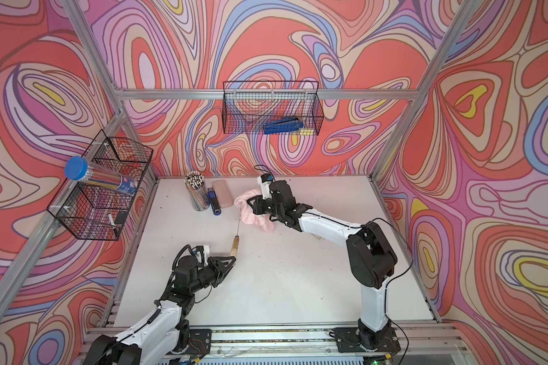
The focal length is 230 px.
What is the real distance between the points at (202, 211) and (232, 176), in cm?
28.3
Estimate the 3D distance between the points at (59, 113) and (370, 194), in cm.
127.4
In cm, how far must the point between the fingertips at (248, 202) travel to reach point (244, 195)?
3.4
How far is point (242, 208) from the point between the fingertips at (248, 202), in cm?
3.5
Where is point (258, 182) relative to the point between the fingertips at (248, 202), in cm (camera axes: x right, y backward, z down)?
4.1, 6.8, -7.4
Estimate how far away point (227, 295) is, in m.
0.87
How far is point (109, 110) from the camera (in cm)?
89.8
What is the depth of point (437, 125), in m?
0.83
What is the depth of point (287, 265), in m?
0.92
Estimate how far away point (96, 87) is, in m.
0.83
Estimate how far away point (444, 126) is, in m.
0.80
